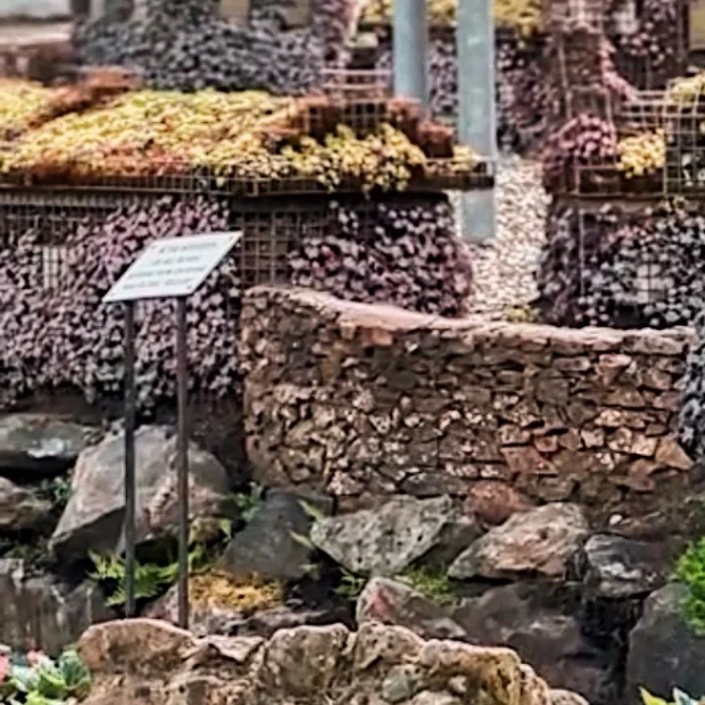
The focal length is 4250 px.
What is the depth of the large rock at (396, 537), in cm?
996.1
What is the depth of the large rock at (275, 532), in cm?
1006.2
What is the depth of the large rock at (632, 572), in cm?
947.7
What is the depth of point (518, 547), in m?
9.695
